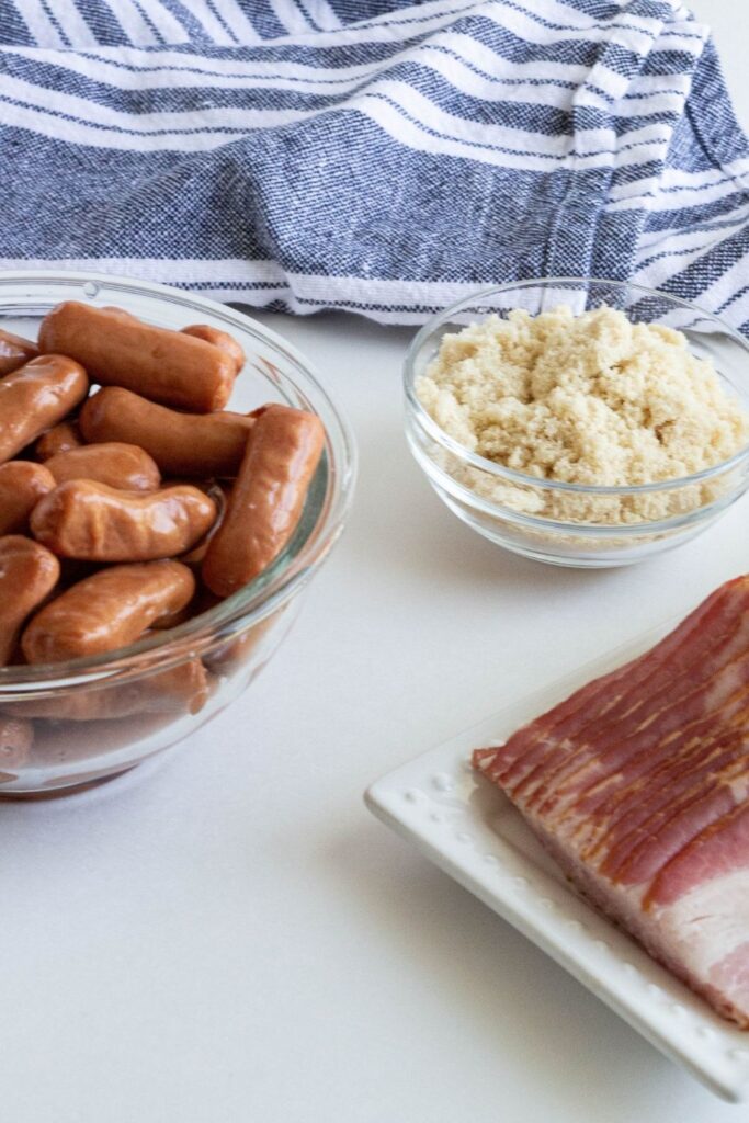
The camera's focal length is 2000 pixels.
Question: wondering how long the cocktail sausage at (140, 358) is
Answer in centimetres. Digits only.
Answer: 5.0

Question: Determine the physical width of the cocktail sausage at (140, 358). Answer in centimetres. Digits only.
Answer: 1.7

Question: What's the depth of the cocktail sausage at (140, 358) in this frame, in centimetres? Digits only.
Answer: 49.9

